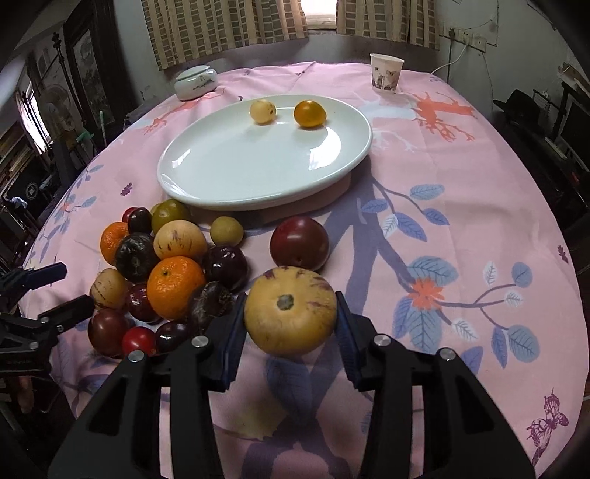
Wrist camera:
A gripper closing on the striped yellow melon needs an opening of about 4.2 cm.
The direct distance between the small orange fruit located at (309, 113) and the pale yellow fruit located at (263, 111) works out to 7.3 cm.
